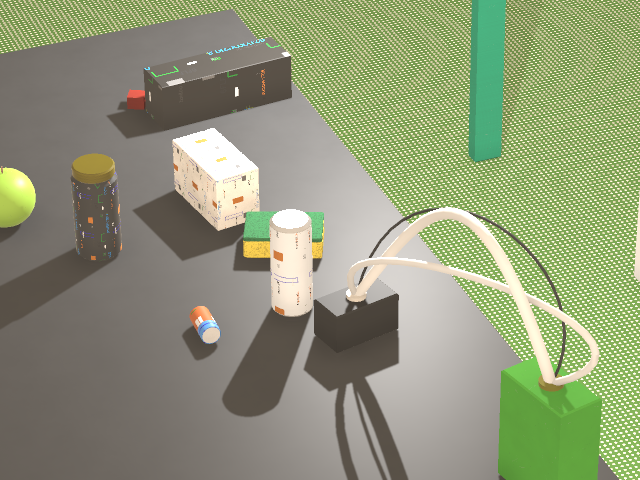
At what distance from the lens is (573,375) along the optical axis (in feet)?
8.760

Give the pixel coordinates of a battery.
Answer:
[205,325]

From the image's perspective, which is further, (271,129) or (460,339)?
(271,129)

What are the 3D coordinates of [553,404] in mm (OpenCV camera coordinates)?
(258, 182, 2677)

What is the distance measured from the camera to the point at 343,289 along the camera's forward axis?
119.88 inches

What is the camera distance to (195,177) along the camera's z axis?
3.283 meters

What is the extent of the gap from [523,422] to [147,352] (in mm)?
542

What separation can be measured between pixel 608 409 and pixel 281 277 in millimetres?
1498

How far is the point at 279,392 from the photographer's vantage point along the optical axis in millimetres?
2955

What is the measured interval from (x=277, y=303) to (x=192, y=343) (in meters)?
0.123

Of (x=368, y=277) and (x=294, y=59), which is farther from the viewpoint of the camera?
(x=294, y=59)

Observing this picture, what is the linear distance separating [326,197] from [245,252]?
0.187 meters

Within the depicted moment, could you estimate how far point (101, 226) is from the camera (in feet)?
10.412

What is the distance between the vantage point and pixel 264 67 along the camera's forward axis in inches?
138.81

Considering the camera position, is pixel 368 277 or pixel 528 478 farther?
pixel 368 277

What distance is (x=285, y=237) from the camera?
9.919 feet

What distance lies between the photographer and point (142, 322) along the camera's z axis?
3.087 m

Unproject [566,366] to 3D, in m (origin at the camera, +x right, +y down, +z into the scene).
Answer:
(0.461, 0.237, 4.532)
